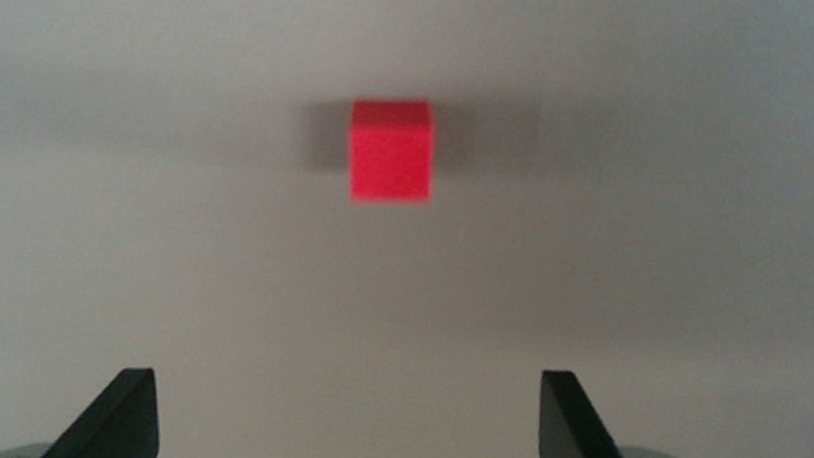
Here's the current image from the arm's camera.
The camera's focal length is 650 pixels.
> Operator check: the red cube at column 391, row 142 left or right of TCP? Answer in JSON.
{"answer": "right"}
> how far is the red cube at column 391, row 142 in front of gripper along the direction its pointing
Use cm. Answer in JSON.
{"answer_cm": 11.8}
